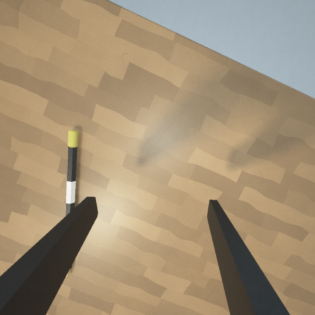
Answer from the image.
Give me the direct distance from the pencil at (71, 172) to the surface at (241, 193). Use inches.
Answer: I'd say 5.7 in.
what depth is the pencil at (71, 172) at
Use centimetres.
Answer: That's 14.7 cm.
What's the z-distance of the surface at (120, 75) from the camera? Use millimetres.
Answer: I'd say 137 mm.
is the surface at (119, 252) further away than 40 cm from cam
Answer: no
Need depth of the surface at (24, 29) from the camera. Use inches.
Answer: 5.5 in.
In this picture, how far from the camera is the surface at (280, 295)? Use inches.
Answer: Close to 5.9 in.
